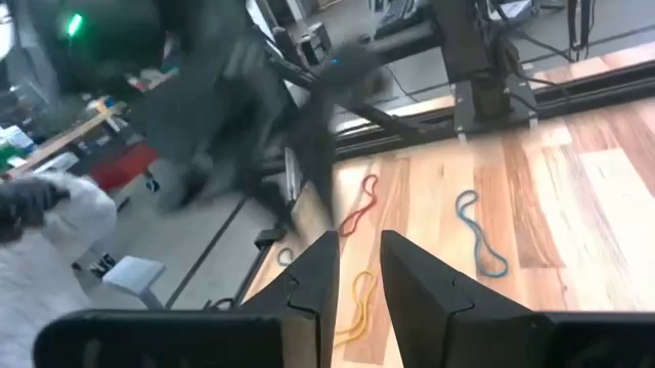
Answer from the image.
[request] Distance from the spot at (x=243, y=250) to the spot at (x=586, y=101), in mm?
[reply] 1971 mm
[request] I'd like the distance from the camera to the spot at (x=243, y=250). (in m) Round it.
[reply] 2.14 m
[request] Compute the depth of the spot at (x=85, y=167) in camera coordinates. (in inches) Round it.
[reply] 120 in
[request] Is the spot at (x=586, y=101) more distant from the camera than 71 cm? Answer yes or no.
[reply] no
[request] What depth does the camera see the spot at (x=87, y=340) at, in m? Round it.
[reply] 0.04 m
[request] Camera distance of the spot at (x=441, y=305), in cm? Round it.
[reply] 6 cm
